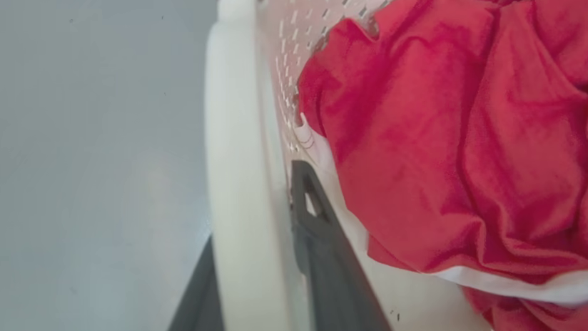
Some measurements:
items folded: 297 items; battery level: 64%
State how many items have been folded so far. So far, 297 items have been folded.
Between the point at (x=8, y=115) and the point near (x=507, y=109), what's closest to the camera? point near (x=507, y=109)
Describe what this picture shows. A dark gripper straddles the rim of a white basket with holes in its side, which holds crumpled red cloth with white edging, beside a plain grey surface.
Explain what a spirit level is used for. A spirit level is used to check whether a surface is perfectly horizontal or vertical.
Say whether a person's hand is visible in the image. No, there is no person's hand in view.
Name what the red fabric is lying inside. A white perforated basket.
